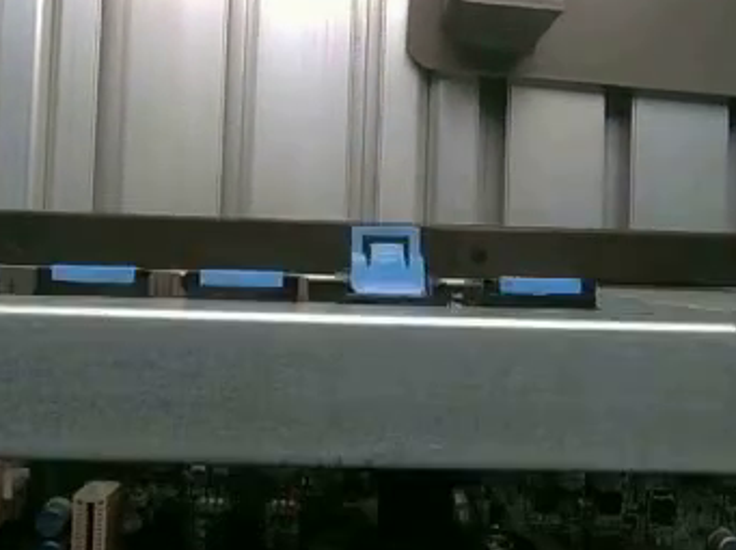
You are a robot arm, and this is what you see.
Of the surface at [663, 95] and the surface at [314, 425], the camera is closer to the surface at [314, 425].
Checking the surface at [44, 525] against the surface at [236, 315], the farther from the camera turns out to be the surface at [44, 525].
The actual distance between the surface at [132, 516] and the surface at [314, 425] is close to sixteen centimetres.
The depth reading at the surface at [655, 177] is twenty-six centimetres.
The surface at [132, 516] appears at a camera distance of twenty-four centimetres.
